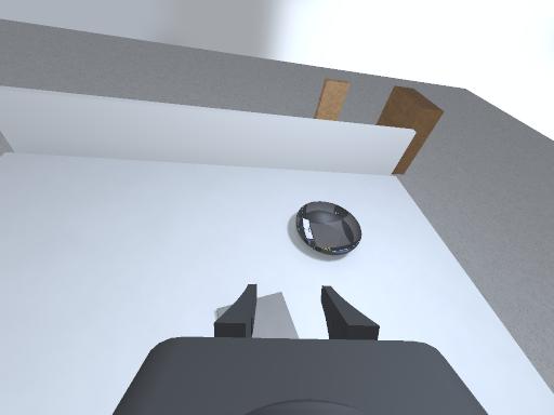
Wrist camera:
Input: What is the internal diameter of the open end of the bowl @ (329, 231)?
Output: ~0.15 meters
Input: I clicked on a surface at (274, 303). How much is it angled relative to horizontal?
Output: ~0°
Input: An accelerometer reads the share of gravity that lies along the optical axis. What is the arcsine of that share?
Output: ~44°
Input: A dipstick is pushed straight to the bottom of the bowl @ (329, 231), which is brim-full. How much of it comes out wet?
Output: ~0.04 meters
